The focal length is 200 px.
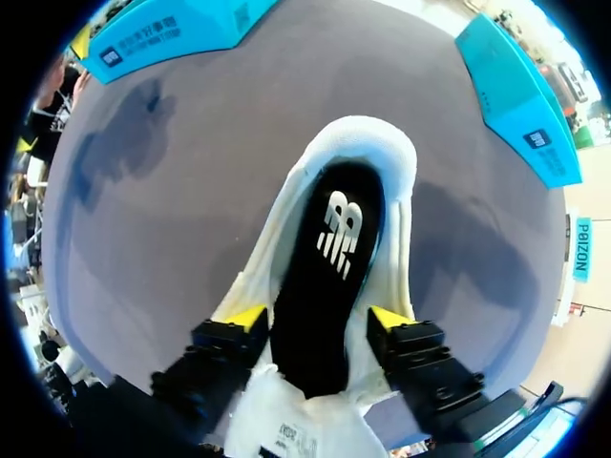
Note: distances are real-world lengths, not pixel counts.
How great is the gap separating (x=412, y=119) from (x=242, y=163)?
201 mm

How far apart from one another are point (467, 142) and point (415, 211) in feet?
0.503

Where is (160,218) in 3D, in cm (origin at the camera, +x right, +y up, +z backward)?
(-16.7, 1.7, -16.4)

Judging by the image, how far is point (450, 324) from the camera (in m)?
0.203

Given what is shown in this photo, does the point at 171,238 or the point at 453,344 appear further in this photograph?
the point at 453,344

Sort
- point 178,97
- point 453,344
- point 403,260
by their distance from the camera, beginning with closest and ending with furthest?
point 403,260 → point 178,97 → point 453,344

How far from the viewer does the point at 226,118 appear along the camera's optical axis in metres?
0.172

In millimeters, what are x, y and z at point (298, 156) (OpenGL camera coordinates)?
(-20, 74, -181)

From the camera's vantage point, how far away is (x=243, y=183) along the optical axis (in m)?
0.175

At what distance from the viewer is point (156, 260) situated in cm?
16.3

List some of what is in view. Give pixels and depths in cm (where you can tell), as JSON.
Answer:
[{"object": "shoe", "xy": [382, 157]}, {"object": "black insole", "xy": [329, 277], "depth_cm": 14.1}]

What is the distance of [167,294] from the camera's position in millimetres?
164

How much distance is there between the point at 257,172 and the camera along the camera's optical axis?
0.579ft

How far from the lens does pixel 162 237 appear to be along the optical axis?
16.4 cm

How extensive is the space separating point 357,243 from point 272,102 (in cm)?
17.1

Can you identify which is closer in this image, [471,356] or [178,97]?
[178,97]

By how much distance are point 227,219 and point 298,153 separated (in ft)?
0.301

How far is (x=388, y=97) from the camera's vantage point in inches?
7.56
